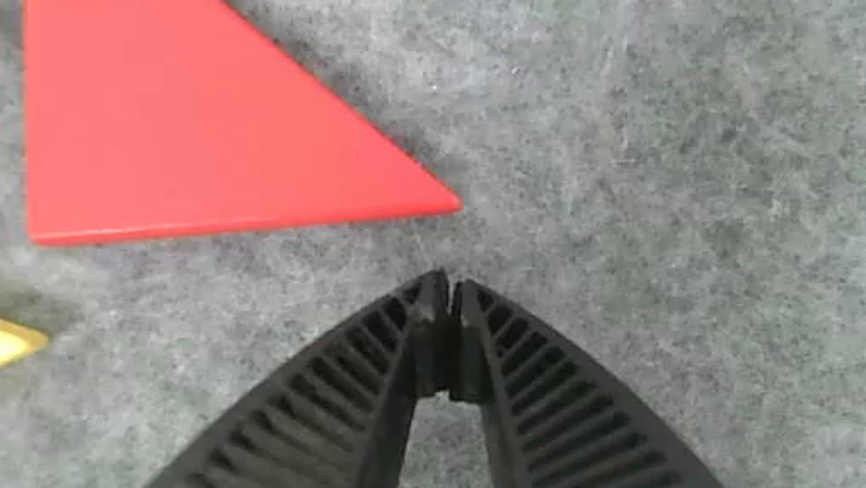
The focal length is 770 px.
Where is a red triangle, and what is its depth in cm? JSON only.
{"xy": [167, 87], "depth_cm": 12.5}
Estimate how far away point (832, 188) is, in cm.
14.8
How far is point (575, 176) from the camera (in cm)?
14.1
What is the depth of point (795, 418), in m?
0.14
